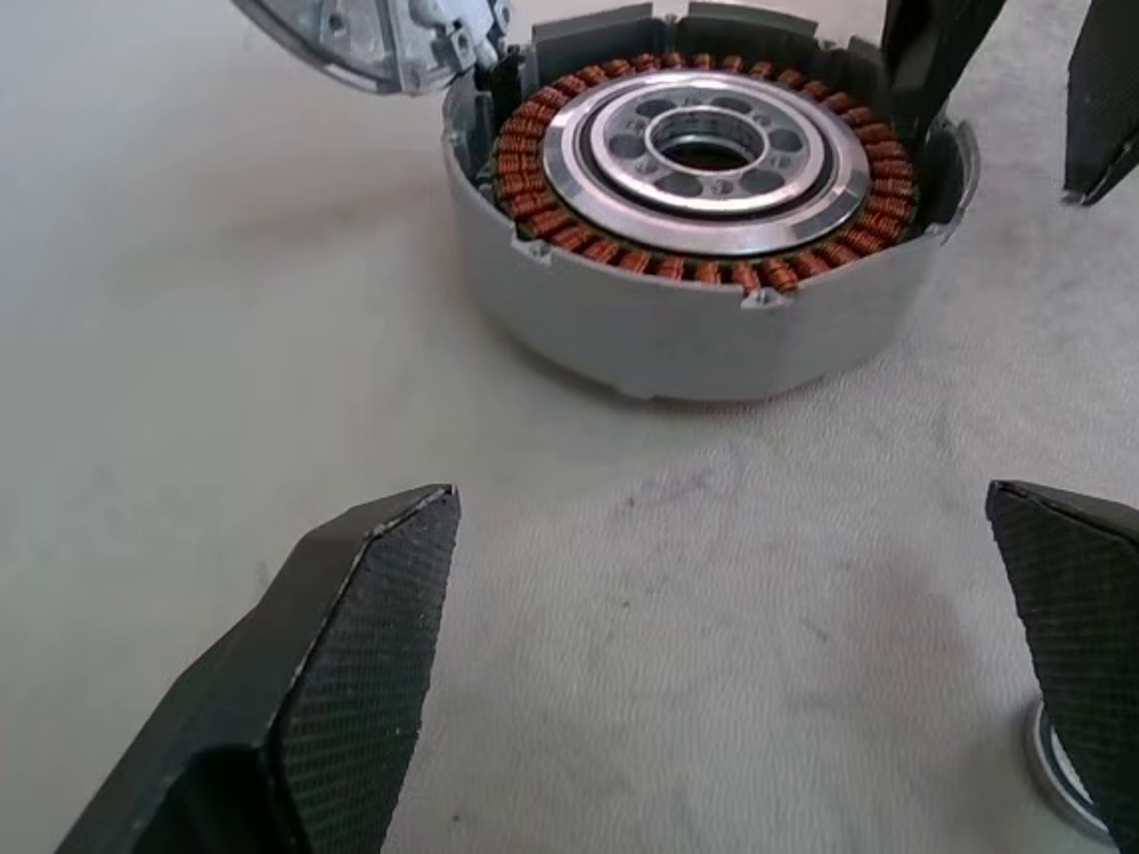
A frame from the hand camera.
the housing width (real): 9cm
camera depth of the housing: 13cm
